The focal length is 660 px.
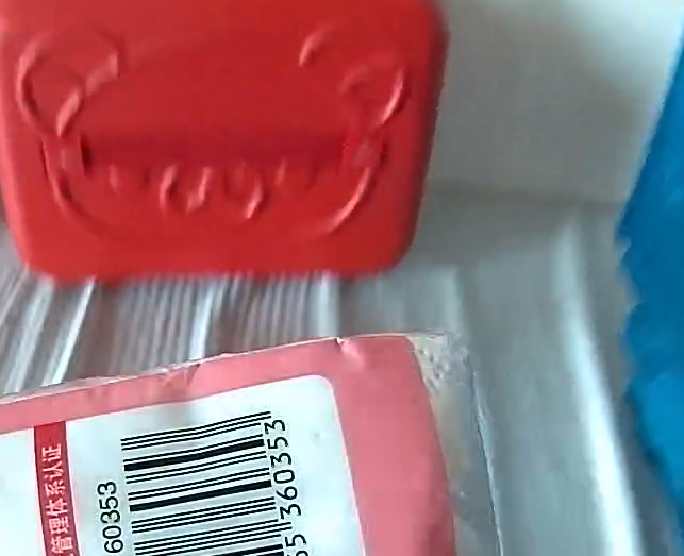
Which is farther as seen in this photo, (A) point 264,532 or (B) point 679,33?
(B) point 679,33

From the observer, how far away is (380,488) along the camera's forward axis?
0.09m

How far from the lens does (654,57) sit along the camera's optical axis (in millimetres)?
483

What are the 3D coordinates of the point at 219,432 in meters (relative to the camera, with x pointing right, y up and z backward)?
(-0.017, -0.021, -0.088)

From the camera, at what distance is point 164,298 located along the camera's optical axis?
44.1cm

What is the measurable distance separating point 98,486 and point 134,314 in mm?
358

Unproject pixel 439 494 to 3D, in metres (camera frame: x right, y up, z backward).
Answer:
(0.014, -0.030, -0.089)

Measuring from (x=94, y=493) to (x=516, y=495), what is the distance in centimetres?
36.8

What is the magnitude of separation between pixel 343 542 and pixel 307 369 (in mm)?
25

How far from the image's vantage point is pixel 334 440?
0.292ft

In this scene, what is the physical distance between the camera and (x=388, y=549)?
8.4 centimetres

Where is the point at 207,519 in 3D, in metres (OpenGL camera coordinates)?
(-0.018, -0.033, -0.084)

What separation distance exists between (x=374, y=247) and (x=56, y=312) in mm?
224

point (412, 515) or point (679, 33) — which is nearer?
point (412, 515)

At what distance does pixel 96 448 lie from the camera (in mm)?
86

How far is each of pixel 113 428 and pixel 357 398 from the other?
0.04 m

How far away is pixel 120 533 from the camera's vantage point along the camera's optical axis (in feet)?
0.27

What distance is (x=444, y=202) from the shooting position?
1.930ft

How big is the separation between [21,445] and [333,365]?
0.05m

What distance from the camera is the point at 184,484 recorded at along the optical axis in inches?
3.36
